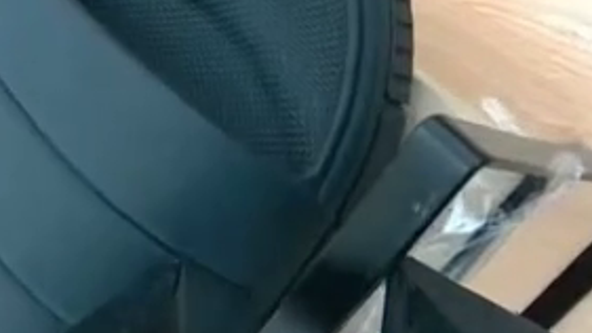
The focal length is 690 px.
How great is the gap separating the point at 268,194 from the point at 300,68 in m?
0.03

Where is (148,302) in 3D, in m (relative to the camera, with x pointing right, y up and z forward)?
(-0.019, -0.017, 0.085)

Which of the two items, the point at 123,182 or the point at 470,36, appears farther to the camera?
the point at 470,36

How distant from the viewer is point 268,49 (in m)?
0.14

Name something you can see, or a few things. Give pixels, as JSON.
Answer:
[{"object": "black slide", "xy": [108, 20]}]

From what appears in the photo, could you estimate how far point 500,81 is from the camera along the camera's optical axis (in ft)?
0.91

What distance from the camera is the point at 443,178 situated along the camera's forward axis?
0.319 ft

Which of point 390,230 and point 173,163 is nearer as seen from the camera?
point 390,230

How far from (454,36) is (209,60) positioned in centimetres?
17.3

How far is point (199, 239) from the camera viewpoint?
0.12m

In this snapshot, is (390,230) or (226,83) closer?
(390,230)

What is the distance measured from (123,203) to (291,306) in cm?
4.0

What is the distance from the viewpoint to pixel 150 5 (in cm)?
15.0

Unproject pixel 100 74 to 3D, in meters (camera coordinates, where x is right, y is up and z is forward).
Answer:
(-0.039, 0.018, 0.132)

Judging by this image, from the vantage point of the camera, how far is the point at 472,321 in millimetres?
83

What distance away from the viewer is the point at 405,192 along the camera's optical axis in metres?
0.10

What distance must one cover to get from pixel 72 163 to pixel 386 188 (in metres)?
0.06

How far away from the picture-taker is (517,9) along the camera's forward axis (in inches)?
10.84
